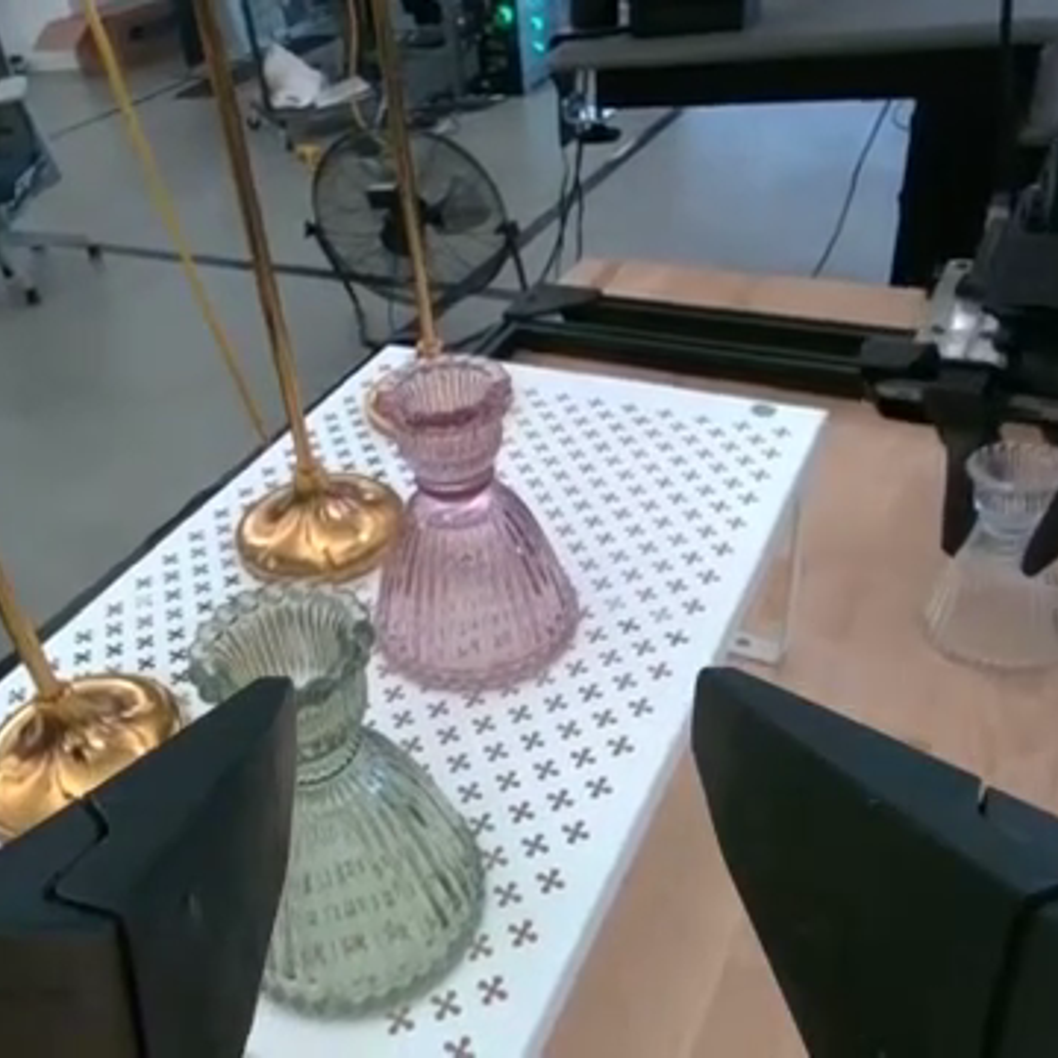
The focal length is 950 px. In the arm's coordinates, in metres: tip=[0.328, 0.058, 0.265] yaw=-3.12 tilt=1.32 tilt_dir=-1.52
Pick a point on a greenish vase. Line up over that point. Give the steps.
Greenish vase: at (318, 794)
Where the gripper would land: below the picture
Gap right in the picture ≈ -0.037 m
Gap up in the picture ≈ 0.061 m
Picture right, in the arm's axes = (cos(yaw), sin(yaw)) = (cos(-3.12), sin(-3.12)) = (-1.000, -0.022)
Picture up, in the arm's axes = (-sin(yaw), cos(yaw)) = (0.022, -1.000)
Move = gap right × picture right + gap up × picture up = -0.037 × (-1.000, -0.022) + 0.061 × (0.022, -1.000) = (0.038, -0.060) m
Goal = tip + move = (0.328, 0.058) + (0.038, -0.060) = (0.366, -0.002) m
Length of the move = √(0.038² + (-0.060)²) = 0.071 m
Already lined up (within 0.02 m)? 0.071 ≥ 0.02, so no
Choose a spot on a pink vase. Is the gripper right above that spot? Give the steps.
Pink vase: at (465, 545)
Where the gripper would land: below the picture
Gap right in the picture ≈ 0.000 m
Gap up in the picture ≈ 0.155 m
Picture right, in the arm's axes = (cos(yaw), sin(yaw)) = (cos(-3.12), sin(-3.12)) = (-1.000, -0.022)
Picture up, in the arm's axes = (-sin(yaw), cos(yaw)) = (0.022, -1.000)
Move = gap right × picture right + gap up × picture up = 0.000 × (-1.000, -0.022) + 0.155 × (0.022, -1.000) = (0.003, -0.155) m
Goal = tip + move = (0.328, 0.058) + (0.003, -0.155) = (0.331, -0.097) m
Length of the move = √(0.003² + (-0.155)²) = 0.155 m
Lined up (within 0.02 m)? 0.155 ≥ 0.02, so no
